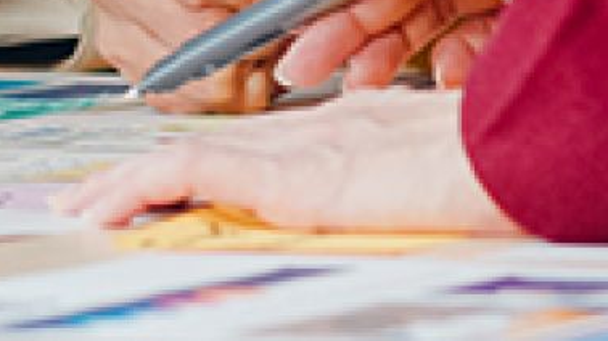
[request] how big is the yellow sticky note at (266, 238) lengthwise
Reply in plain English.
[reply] That's around 0.10 meters.
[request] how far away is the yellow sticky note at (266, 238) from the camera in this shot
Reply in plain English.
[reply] 1.22 meters or so.
